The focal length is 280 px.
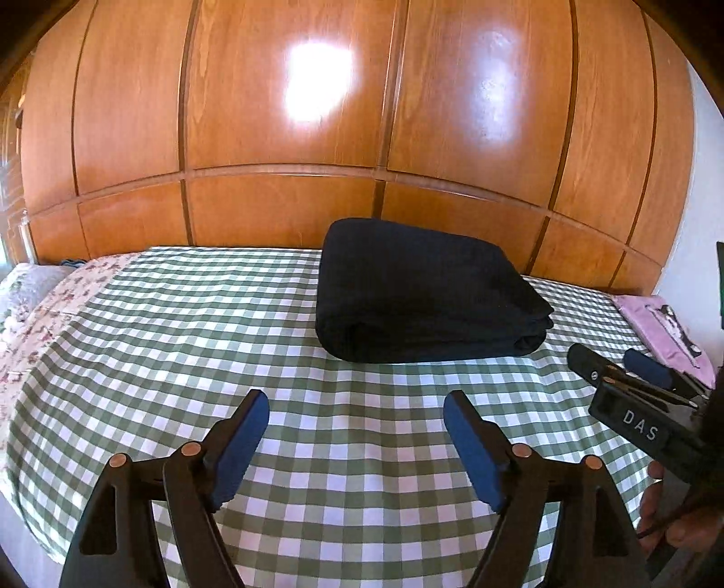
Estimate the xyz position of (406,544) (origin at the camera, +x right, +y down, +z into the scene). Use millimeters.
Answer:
(35, 171, 147)

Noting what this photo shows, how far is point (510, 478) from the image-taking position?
64 millimetres

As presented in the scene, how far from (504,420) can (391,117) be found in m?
0.483

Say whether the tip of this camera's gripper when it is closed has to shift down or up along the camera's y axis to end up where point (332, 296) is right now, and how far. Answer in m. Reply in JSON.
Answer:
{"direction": "up", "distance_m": 0.050}

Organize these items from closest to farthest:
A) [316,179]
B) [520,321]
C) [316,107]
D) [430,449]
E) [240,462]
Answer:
[240,462] → [430,449] → [520,321] → [316,107] → [316,179]

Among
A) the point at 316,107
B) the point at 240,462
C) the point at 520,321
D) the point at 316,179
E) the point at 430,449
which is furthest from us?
the point at 316,179

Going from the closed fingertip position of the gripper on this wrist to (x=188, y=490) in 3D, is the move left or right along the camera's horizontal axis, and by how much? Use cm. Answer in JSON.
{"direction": "left", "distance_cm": 4.7}

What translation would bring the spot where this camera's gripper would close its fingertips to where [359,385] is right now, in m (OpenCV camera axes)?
(0.000, 0.039, 0.140)

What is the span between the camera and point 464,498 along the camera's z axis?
178 millimetres

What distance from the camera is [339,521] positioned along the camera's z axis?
0.161 meters

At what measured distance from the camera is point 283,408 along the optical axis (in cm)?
23.8

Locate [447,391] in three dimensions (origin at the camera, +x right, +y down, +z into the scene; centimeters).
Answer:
(9.3, 8.5, 27.3)

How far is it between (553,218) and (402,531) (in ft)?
2.141

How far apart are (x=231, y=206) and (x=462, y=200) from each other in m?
0.455

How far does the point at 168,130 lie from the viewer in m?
0.363

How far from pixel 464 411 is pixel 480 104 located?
0.528 meters

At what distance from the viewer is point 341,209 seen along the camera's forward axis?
1.619 feet

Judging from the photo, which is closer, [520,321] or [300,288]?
[520,321]

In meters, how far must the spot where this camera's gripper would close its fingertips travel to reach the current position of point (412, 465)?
0.129

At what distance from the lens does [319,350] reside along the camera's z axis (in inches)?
11.97

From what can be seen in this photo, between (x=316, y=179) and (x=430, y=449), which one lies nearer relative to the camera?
(x=430, y=449)

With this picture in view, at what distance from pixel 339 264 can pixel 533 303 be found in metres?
0.248

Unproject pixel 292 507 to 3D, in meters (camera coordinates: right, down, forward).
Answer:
(-0.050, 0.147, 0.165)

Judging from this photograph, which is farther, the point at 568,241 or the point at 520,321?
the point at 568,241

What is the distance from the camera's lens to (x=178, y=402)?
0.220 meters

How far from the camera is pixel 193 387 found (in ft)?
0.781

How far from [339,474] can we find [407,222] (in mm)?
449
